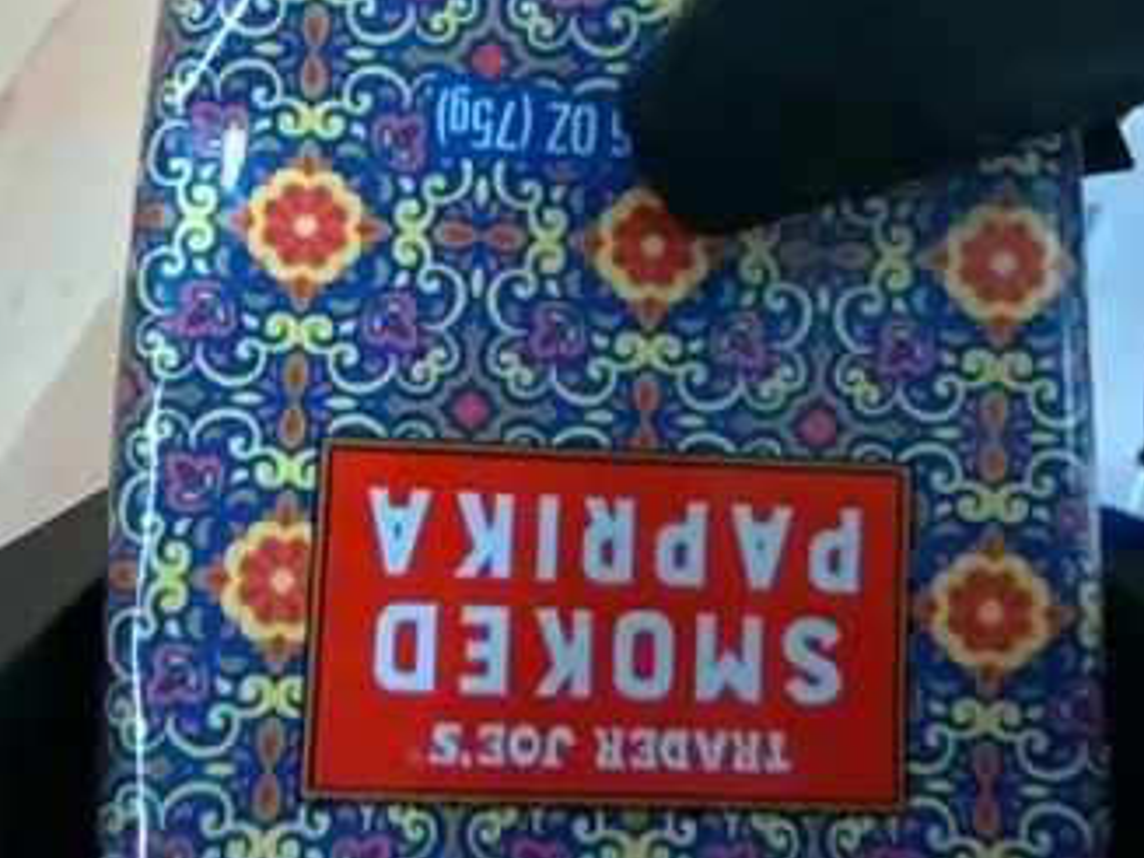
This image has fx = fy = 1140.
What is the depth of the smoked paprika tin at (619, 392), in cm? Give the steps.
Actual span ~ 5.8 cm
Opposite edges: (120, 392), (1086, 392)
Span in pixels = 1086 - 120 = 966 px
Distance from the camera = focal length * actual span / span in pixels = 1140 * 5.8 / 966 = 6.8 cm
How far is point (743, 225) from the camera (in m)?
0.066
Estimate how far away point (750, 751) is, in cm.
6.7
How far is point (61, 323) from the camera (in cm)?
26.4
